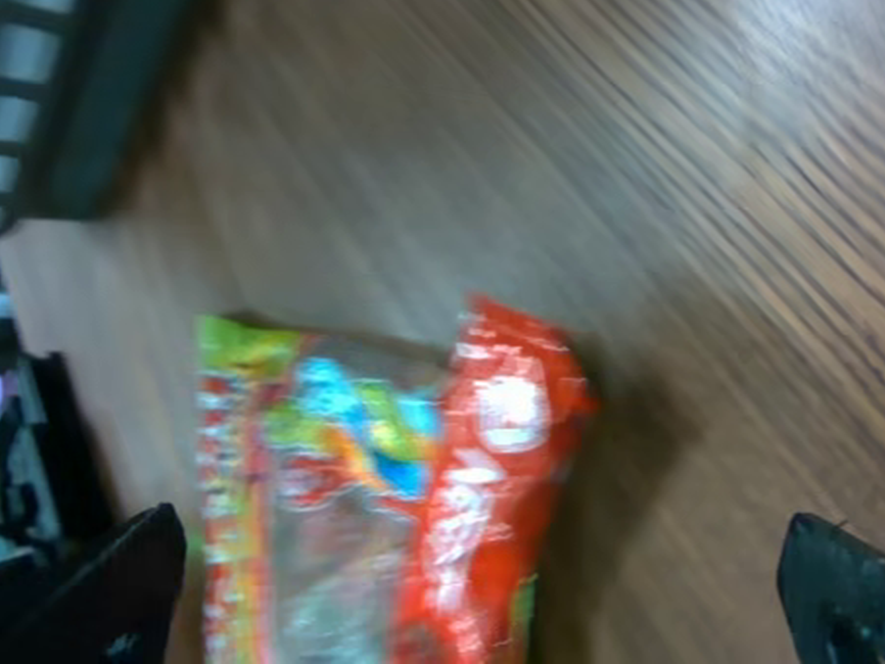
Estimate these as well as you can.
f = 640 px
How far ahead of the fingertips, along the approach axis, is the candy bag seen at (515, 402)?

3.4cm

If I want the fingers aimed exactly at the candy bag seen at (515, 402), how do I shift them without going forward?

right: 0.7cm, up: 0.3cm

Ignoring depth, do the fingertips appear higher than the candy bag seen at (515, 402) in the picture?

no

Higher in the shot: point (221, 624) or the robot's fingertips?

the robot's fingertips

